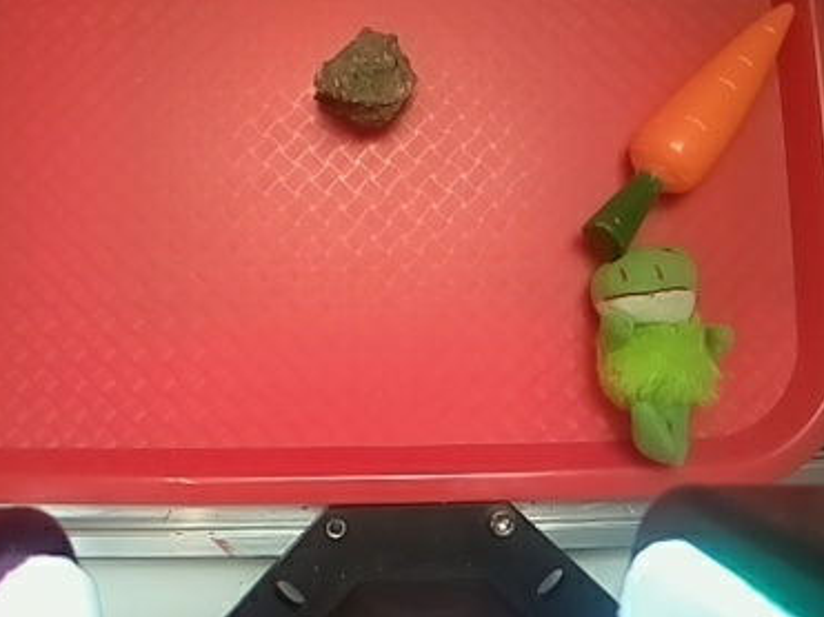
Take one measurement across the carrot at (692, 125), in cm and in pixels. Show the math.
True span: about 2.9 cm
Edges: (667, 100), (720, 154)
Span in pixels = sqrt((720 - 667)^2 + (154 - 100)^2) = 76 px
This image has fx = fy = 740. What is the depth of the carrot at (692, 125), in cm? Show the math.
Distance from the camera = focal length * true span / span in pixels = 740 * 2.9 / 76 = 28.2 cm
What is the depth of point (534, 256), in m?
0.290
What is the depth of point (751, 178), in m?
0.290
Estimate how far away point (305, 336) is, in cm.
29.1
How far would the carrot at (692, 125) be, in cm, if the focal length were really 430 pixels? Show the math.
Distance from the camera = focal length * true span / span in pixels = 430 * 2.9 / 76 = 16.4 cm
